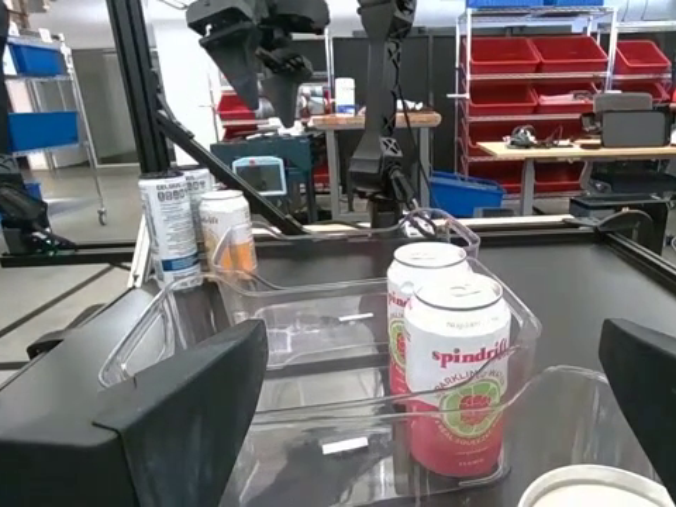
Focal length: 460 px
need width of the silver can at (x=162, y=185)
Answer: about 5.3 centimetres
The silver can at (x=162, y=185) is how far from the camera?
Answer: about 54.9 centimetres
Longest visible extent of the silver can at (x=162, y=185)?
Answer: about 13.2 centimetres
